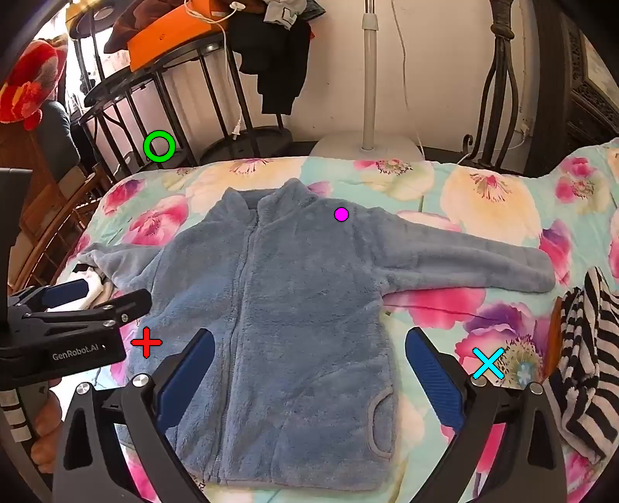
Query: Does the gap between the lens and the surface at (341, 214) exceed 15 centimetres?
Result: Yes
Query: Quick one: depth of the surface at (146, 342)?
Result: 25.8 centimetres
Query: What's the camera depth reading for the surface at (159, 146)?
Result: 93.7 centimetres
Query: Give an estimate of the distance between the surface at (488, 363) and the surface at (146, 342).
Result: 44.9 centimetres
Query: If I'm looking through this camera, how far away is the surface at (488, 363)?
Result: 21.3 centimetres
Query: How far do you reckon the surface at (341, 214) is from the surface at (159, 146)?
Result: 113.7 centimetres
